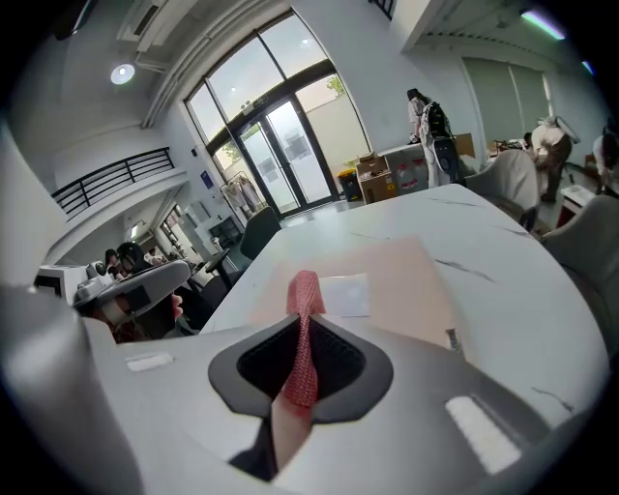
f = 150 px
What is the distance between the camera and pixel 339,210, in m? Roughly 2.518 m.
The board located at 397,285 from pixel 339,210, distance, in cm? Roughly 245.9 cm.
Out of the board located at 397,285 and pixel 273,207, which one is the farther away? Pixel 273,207.
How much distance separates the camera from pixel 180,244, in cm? Roughly 447.4 cm.
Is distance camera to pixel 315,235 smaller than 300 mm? No.
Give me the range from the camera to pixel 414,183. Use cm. Roughly 170.0 cm.
